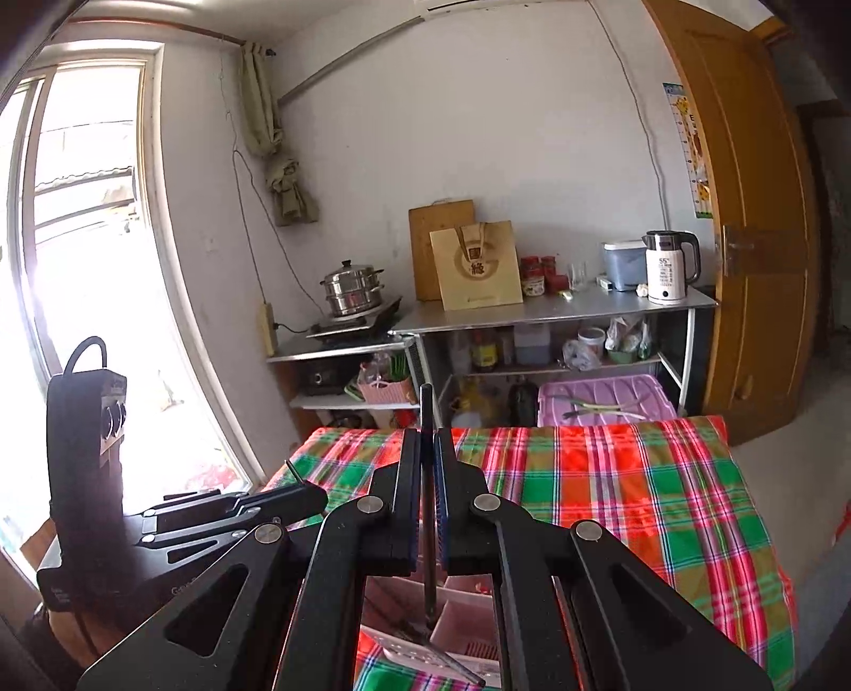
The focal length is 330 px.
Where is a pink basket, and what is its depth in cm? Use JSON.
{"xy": [379, 392], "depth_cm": 128.2}
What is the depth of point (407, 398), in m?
1.26
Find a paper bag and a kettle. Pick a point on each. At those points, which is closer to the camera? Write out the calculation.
Paper bag: pixel (474, 258), depth ≈ 116.7 cm
Kettle: pixel (666, 258), depth ≈ 79.3 cm
Compare the depths: 79.3 < 116.7
Closer: kettle
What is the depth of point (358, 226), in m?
1.52
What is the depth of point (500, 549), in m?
0.06
